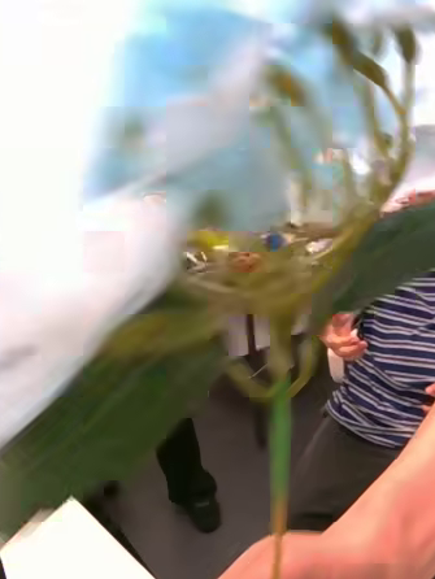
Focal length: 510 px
Input: Hey, which is nearer the camera, the spot at pixel (8, 553) or the spot at pixel (221, 439)?
Output: spot at pixel (8, 553)
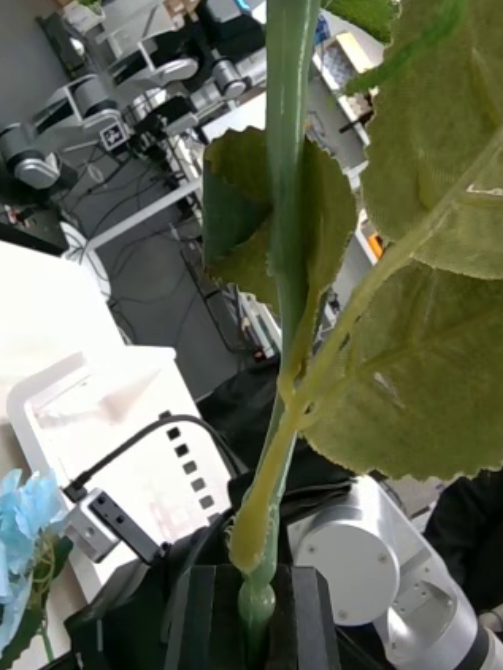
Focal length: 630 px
Input: Hey, which is nearer the camera, the spot at pixel (42, 48) or the spot at pixel (45, 353)?
Output: spot at pixel (45, 353)
